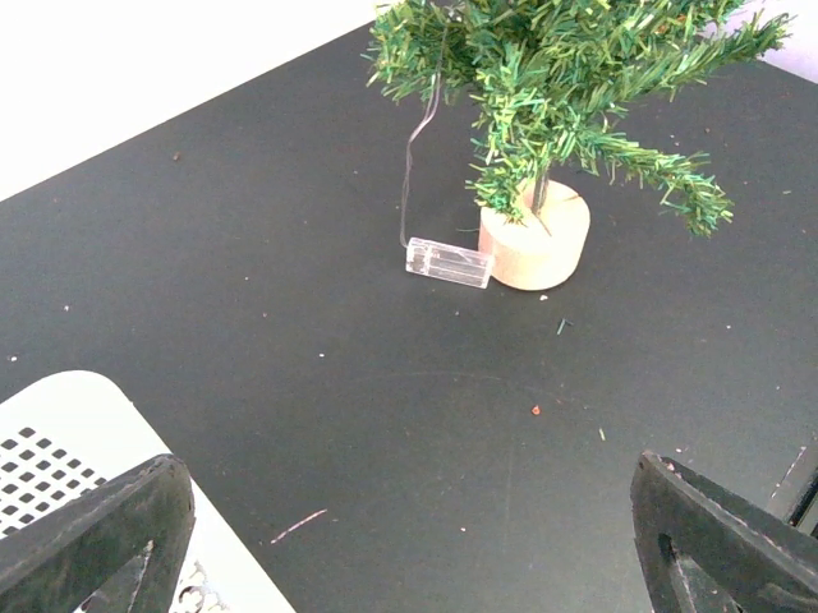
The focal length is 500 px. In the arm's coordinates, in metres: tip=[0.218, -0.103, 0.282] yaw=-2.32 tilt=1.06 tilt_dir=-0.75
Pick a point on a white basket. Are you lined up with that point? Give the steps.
White basket: pixel (72, 433)
Spot straight below the gripper: (418, 605)
Gap right in the image ~ -0.220 m
Gap up in the image ~ 0.085 m
Image right, in the arm's axes = (cos(yaw), sin(yaw)) = (cos(-2.32), sin(-2.32)) = (-0.681, -0.732)
Image up, in the arm's axes = (-sin(yaw), cos(yaw)) = (0.732, -0.681)
Move = gap right * image right + gap up * image up = -0.220 * (-0.681, -0.732) + 0.085 * (0.732, -0.681) = (0.212, 0.103) m
New position = tip + move = (0.218, -0.103) + (0.212, 0.103) = (0.430, 0.000) m
Distance to move = sqrt(0.212**2 + 0.103**2) = 0.236 m
Lined up (within 0.02 m)? 0.236 >= 0.02, so no
